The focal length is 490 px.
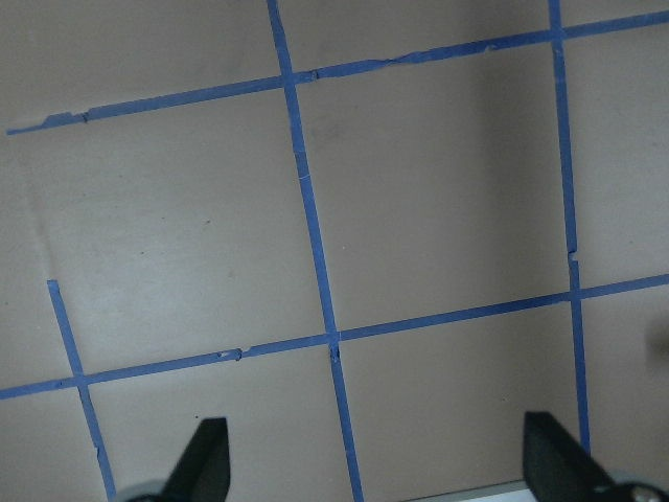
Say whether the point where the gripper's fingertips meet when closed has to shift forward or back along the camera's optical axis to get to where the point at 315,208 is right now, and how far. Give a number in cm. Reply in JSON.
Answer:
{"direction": "forward", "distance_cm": 28.8}

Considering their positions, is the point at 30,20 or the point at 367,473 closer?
the point at 30,20

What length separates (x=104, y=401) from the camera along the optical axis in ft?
1.566

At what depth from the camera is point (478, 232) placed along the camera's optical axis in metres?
0.457

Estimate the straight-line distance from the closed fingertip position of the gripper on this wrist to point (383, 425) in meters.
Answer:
0.355

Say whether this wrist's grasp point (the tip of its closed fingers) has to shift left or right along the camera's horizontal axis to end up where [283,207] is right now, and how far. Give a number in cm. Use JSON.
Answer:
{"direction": "left", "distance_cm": 6.0}

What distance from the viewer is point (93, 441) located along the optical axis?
19.10 inches

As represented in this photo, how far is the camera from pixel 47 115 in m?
0.424

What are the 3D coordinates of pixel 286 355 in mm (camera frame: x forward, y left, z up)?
(475, 49, -102)

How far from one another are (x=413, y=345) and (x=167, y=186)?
0.276 m

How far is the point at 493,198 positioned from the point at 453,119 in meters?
0.082

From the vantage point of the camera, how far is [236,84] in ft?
1.392

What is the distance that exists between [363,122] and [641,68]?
0.254 meters

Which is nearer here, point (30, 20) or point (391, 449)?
point (30, 20)

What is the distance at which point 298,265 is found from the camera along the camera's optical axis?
457 mm

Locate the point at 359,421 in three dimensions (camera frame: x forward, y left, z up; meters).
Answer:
(0.491, -0.023, -0.173)

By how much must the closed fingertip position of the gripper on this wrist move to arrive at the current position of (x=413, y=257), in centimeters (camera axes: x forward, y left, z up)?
(30.0, -6.1, 5.1)

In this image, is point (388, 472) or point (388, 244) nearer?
point (388, 244)

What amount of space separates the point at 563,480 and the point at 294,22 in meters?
0.401

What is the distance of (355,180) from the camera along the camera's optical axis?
44.4cm

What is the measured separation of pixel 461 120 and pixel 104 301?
1.215ft

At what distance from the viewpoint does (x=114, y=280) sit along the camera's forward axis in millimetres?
454

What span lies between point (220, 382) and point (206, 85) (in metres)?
0.279

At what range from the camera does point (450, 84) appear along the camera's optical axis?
430mm

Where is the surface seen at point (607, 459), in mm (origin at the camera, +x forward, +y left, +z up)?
(510, -286, -220)
